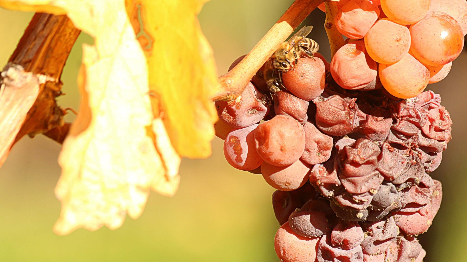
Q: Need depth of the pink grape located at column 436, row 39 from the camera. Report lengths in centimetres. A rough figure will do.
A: I'd say 11 centimetres.
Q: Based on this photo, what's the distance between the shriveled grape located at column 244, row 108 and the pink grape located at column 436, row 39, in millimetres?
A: Roughly 43 millimetres.
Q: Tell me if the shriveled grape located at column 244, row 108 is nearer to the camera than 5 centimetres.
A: no
